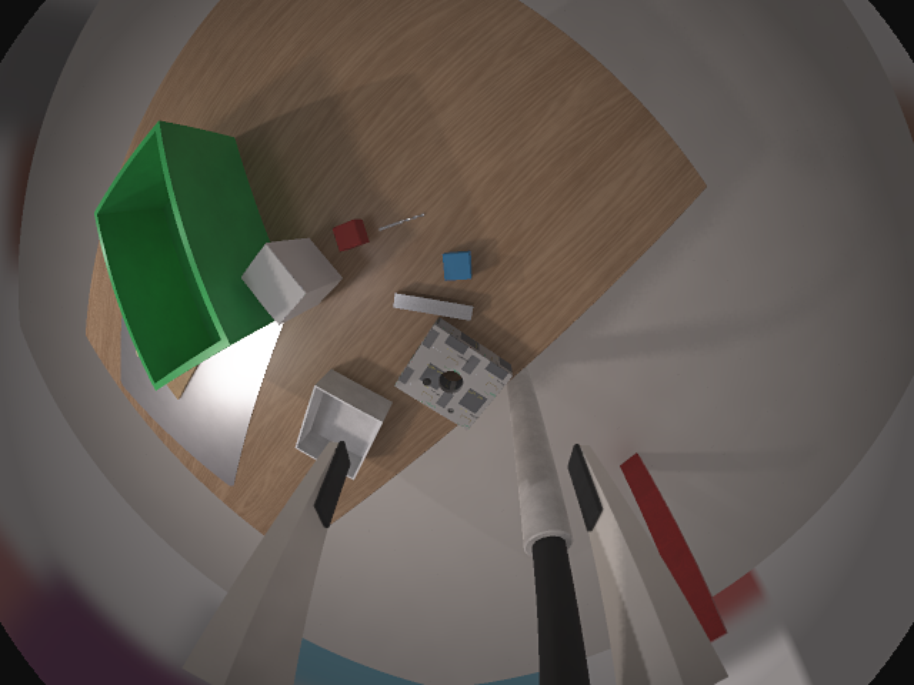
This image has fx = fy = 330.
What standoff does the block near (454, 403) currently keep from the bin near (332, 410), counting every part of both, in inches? 1.7
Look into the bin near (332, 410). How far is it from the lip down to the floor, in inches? 1.9
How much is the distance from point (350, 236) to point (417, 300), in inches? 4.2
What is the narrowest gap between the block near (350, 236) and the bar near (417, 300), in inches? 2.7
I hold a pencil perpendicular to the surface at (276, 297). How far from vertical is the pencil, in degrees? 0
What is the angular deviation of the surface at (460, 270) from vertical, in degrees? 90
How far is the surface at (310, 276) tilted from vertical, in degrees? 0
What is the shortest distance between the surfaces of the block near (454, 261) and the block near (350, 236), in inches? 3.6
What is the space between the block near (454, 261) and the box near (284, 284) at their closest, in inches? 5.1
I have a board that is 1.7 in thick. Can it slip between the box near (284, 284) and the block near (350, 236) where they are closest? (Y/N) N
